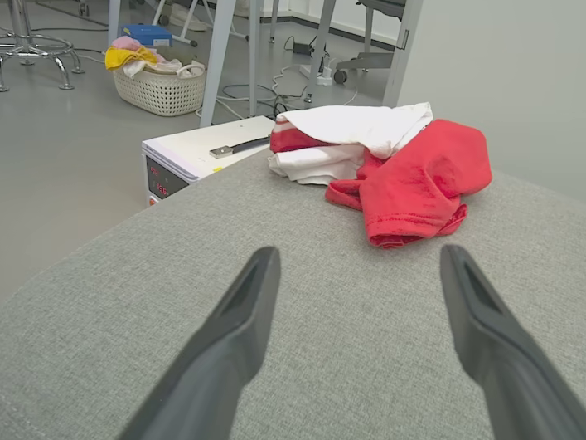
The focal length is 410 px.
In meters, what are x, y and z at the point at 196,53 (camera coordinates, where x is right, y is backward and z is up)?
(-0.486, -2.157, 0.853)

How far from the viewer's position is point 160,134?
1303 millimetres

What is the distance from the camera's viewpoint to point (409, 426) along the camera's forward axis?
0.671 ft

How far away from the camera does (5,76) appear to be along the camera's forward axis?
5.237 feet

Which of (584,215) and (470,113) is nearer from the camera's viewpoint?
(584,215)

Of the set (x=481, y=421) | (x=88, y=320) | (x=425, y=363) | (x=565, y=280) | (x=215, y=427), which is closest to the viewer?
(x=215, y=427)

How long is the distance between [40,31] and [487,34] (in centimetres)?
218.7

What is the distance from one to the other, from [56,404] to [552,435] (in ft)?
0.81

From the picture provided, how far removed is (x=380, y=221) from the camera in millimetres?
293

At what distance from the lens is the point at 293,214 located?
1.149 ft

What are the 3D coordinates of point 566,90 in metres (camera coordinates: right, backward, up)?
(0.440, -0.605, 0.212)

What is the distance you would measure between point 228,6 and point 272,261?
3.675 feet

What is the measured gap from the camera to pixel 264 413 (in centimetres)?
21.2

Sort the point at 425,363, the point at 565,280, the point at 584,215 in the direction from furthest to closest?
the point at 584,215
the point at 565,280
the point at 425,363

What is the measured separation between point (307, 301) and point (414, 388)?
0.285 ft

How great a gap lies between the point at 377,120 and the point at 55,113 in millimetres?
1312

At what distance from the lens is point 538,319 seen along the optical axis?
0.26 metres

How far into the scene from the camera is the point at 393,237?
30.0 cm

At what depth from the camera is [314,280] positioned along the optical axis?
284mm

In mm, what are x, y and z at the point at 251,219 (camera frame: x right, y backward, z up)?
(-34, -344, 0)

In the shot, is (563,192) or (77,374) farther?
(563,192)

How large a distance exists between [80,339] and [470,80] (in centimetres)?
69.5

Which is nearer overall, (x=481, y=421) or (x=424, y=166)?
(x=481, y=421)
